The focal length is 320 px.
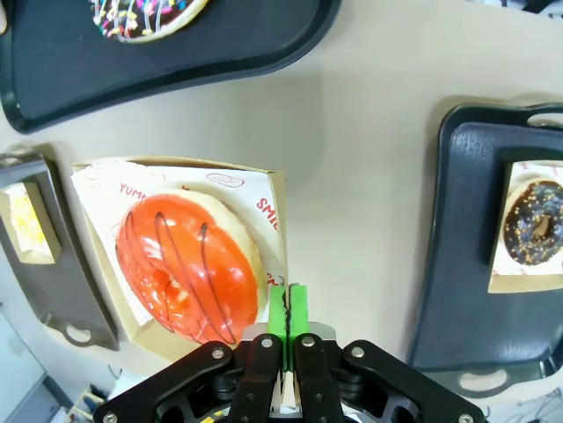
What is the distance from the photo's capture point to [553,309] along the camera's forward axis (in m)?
0.318

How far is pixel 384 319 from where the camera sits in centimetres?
37.8

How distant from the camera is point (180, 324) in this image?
0.148 m

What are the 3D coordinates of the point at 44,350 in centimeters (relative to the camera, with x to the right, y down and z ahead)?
(-247.0, 134.2, 240.0)

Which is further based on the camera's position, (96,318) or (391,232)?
(96,318)

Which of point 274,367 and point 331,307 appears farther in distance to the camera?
point 331,307

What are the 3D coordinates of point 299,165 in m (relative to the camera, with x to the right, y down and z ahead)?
(0.014, -0.053, 0.315)

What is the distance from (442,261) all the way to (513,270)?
0.276ft

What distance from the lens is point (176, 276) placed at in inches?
5.32

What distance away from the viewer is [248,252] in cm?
13.4

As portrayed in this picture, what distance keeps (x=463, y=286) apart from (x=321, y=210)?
0.193m

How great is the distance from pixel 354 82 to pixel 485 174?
6.23 inches

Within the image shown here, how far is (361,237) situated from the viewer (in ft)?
1.100

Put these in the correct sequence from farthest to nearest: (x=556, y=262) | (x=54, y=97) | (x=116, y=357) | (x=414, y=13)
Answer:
(x=116, y=357) → (x=54, y=97) → (x=556, y=262) → (x=414, y=13)

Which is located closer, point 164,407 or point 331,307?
point 164,407

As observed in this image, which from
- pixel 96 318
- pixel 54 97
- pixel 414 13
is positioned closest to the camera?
pixel 414 13

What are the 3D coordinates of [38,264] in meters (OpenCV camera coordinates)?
(-0.490, 0.091, 0.494)

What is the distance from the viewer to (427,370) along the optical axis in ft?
1.315

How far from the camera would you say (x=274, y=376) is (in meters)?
0.083

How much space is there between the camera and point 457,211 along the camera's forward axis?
296mm

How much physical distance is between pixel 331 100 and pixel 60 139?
0.368m

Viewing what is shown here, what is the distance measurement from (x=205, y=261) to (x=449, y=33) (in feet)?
0.915

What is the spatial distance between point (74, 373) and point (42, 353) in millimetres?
522
